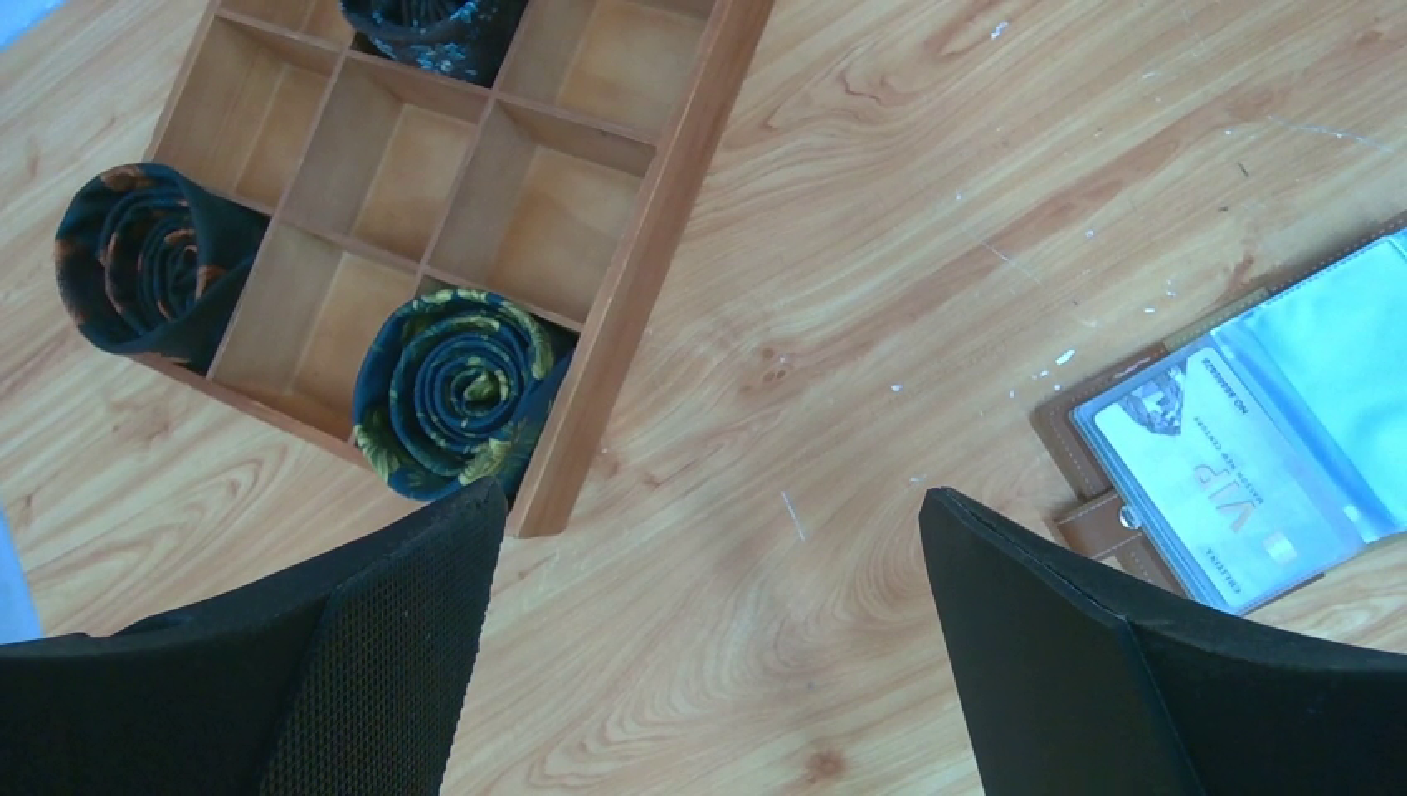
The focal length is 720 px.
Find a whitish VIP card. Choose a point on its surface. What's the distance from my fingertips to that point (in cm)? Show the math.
Where the fingertips would meet: pixel (712, 494), depth ≈ 14.9 cm
Whitish VIP card: pixel (1193, 438), depth ≈ 27.3 cm
Forward = object depth - fingertip depth = 27.3 - 14.9 = 12.4 cm
Right of the fingertips ≈ 18.4 cm
Down from the fingertips ≈ -0.6 cm
Straight-line distance = √(forward² + right² + down²) = √(12.4² + 18.4² + (-0.6)²) = 22.2 cm
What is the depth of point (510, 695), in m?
0.330
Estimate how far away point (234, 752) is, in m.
0.067
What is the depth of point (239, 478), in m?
0.372
